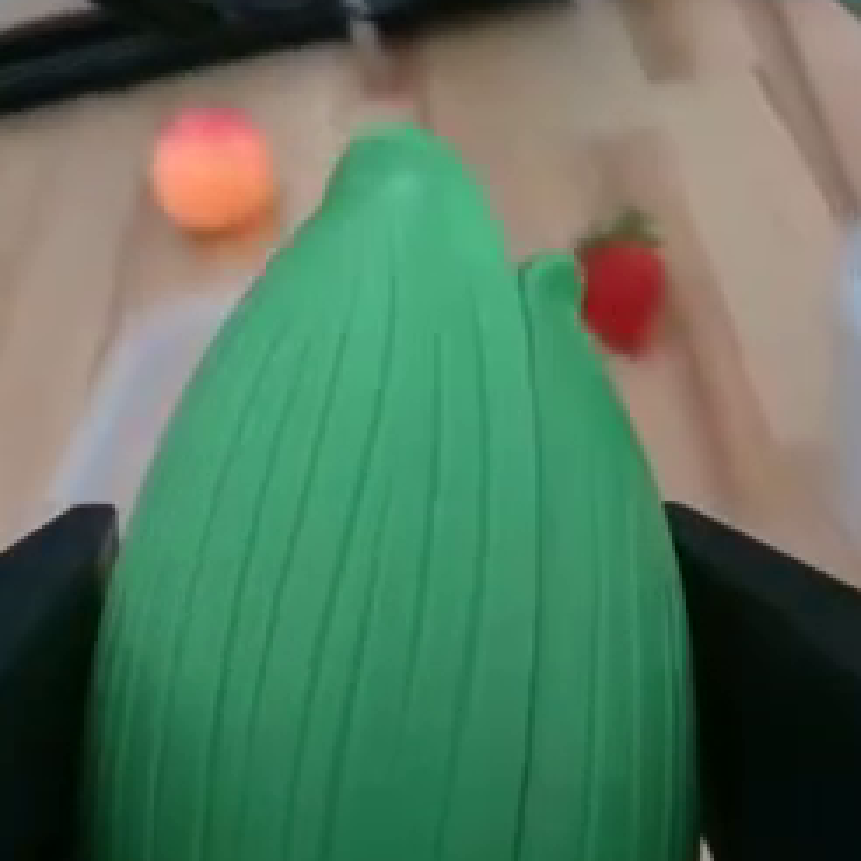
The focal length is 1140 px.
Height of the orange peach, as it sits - 43 mm.
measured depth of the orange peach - 461 mm.
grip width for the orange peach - 49 mm.
